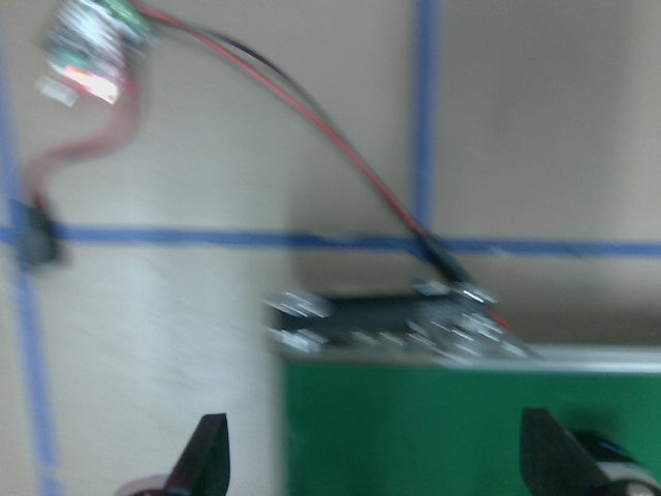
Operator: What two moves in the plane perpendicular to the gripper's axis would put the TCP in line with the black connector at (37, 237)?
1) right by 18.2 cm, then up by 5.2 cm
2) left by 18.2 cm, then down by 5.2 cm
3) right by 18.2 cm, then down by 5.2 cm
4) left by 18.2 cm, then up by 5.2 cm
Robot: 4
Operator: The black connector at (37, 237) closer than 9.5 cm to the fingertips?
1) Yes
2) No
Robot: 2
